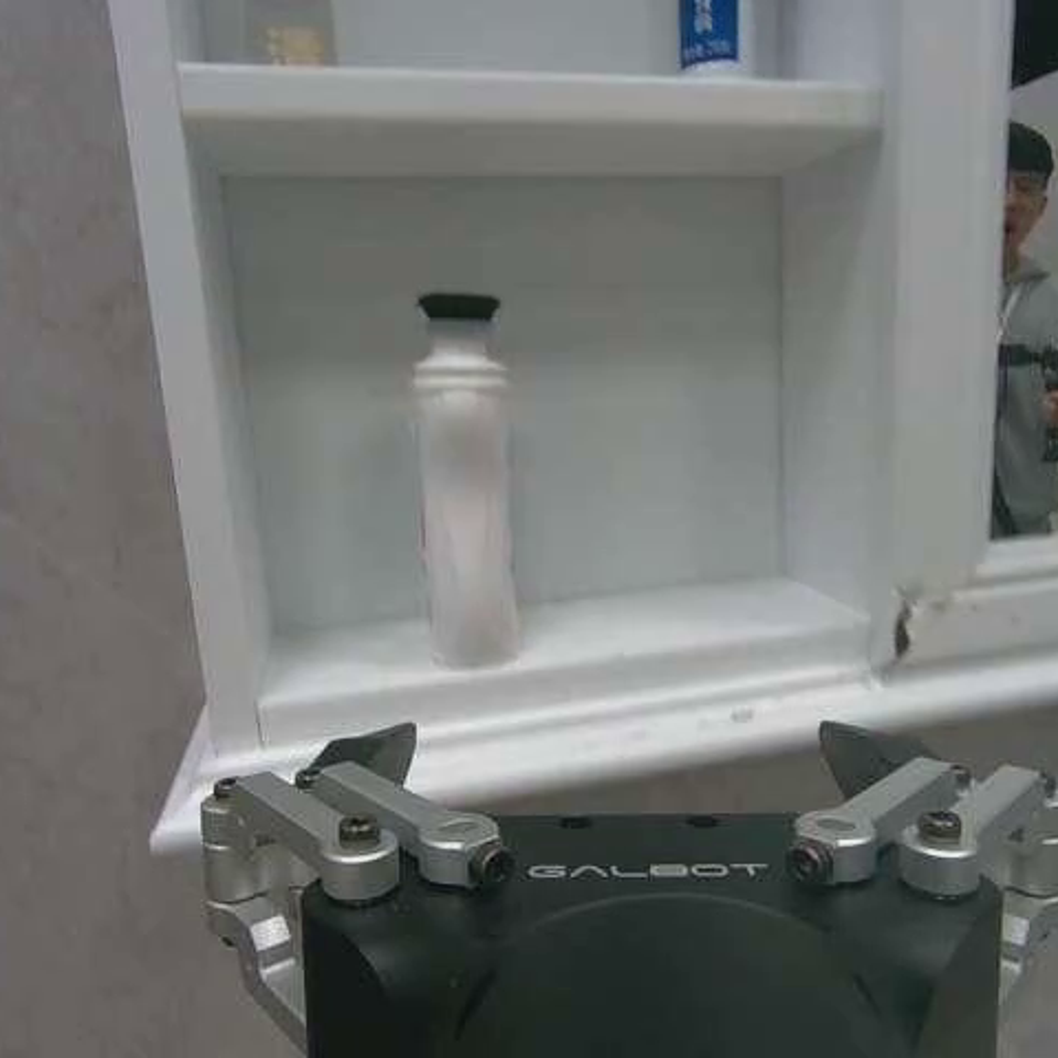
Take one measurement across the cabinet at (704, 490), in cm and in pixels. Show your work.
Real size ≈ 26.5 cm
Endpoints: (683, 81), (718, 757)
Size in pixels = √((718 - 683)² + (757 - 81)²) = 677 px
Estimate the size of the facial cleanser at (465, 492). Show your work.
Real size ≈ 14.9 cm
Endpoints: (456, 295), (473, 665)
Size in pixels = √((473 - 456)² + (665 - 295)²) = 370 px
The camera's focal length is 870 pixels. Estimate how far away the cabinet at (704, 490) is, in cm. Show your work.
Depth = focal length × real size / size in pixels = 870 × 26.5 / 677 = 34.1 cm
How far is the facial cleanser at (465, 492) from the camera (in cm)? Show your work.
Depth = focal length × real size / size in pixels = 870 × 14.9 / 370 = 35.0 cm
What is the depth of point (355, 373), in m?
0.41
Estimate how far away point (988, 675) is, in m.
0.39
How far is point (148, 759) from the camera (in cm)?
41.5
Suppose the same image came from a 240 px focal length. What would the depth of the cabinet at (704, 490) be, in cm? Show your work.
Depth = focal length × real size / size in pixels = 240 × 26.5 / 677 = 9.4 cm
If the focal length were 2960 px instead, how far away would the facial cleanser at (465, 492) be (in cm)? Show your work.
Depth = focal length × real size / size in pixels = 2960 × 14.9 / 370 = 119.2 cm
